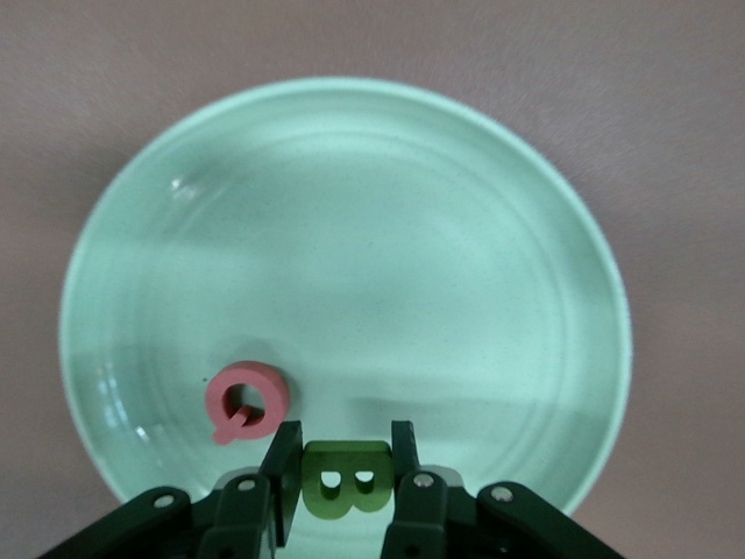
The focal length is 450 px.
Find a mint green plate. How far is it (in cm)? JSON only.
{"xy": [465, 234], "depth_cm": 16.4}
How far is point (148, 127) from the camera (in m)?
0.163
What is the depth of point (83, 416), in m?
0.163
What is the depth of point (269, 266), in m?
0.170
